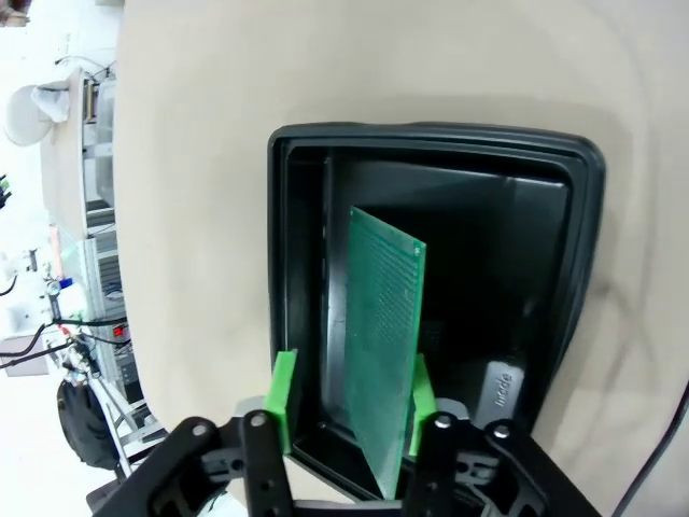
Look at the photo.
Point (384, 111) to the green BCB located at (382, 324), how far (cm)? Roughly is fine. 9 cm.
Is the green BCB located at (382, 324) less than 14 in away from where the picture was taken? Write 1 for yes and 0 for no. 1
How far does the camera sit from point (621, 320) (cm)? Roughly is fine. 12 cm.
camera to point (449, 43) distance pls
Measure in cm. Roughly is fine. 14 cm.
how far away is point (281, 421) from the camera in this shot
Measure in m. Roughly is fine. 0.11 m.
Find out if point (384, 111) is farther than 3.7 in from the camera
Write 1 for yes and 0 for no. 1
